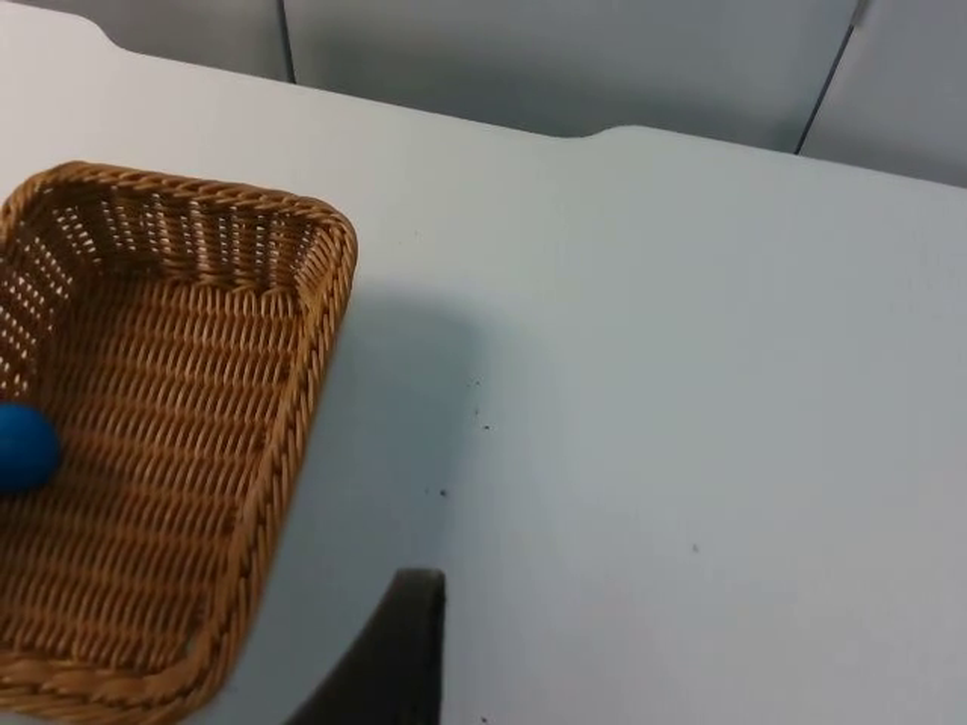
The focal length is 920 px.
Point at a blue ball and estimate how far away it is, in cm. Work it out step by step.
Location: (27, 437)
Edge pixels: (30, 408), (30, 490)
Size in the image = 490 − 408 = 82 px
Real size ≈ 4.0 cm
Distance from the camera = focal length × real size / size in the image = 920 × 4.0 / 82 = 44.9 cm
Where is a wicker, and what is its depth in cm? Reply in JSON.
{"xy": [173, 305], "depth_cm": 53.7}
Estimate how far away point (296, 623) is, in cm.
45.1
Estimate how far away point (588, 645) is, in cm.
46.0
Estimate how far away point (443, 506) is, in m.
0.495
